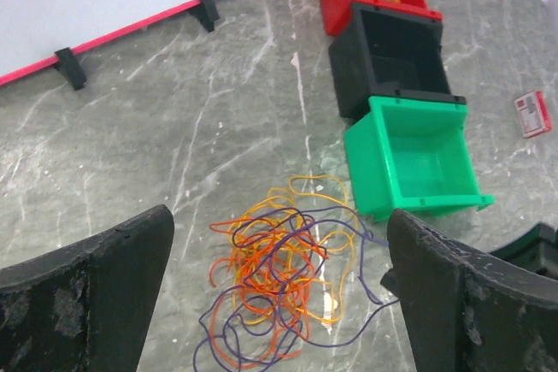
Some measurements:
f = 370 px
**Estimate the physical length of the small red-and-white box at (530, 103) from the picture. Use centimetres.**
7.1cm

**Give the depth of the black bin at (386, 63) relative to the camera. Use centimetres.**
52.1cm

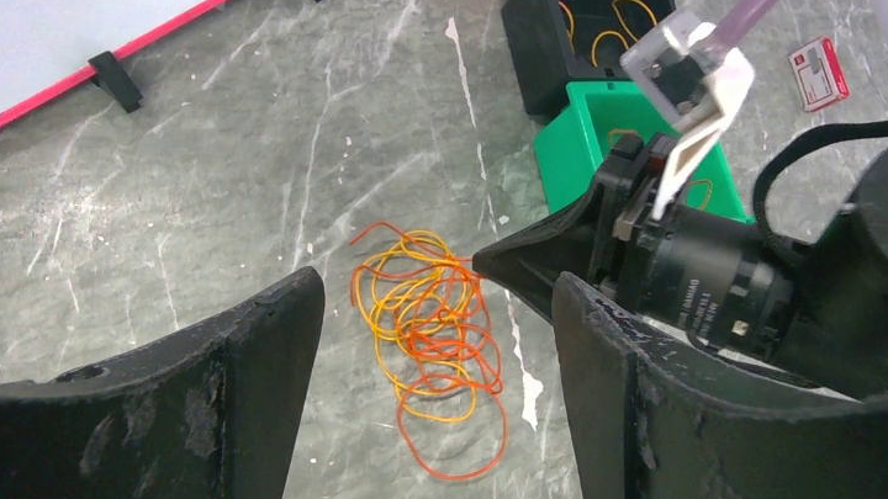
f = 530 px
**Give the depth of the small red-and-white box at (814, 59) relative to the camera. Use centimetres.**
56.4cm

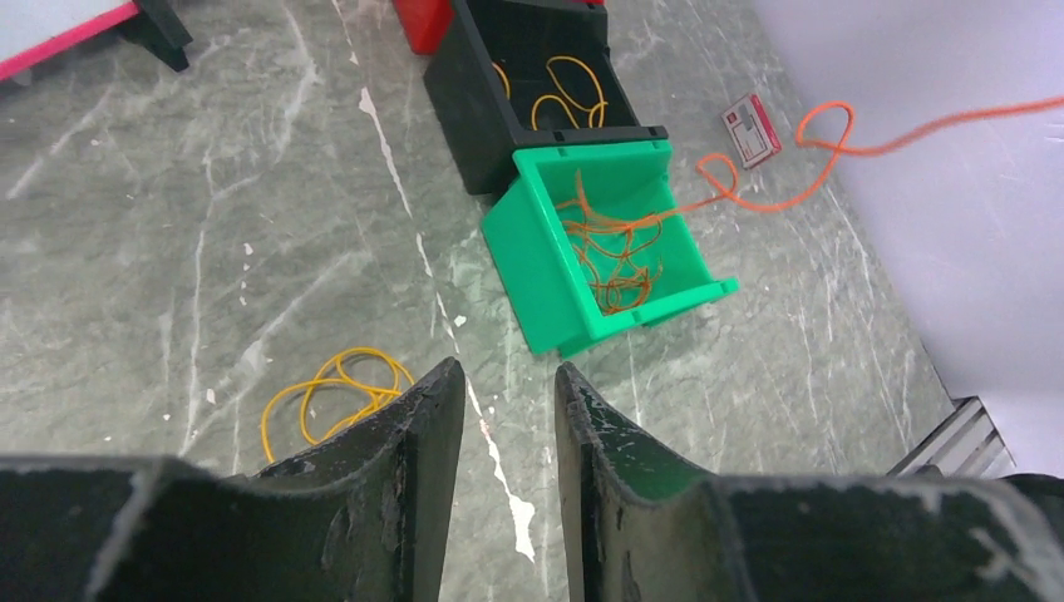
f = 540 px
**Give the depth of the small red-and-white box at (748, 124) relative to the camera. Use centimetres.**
57.8cm

